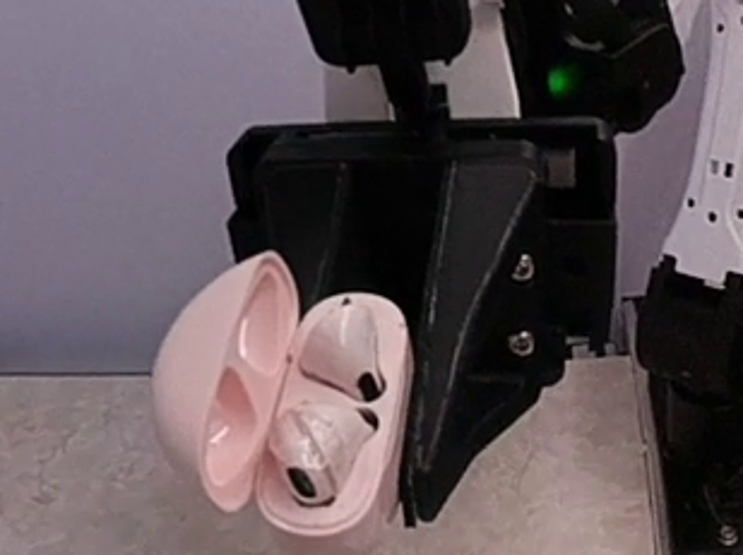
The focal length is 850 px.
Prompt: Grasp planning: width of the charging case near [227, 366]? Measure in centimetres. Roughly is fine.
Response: Approximately 4 cm.

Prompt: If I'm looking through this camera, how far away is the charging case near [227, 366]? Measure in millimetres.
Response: Approximately 136 mm.

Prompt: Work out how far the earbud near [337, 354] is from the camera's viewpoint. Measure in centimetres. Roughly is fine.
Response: Approximately 15 cm.

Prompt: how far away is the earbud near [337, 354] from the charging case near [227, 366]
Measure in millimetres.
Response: Approximately 22 mm.

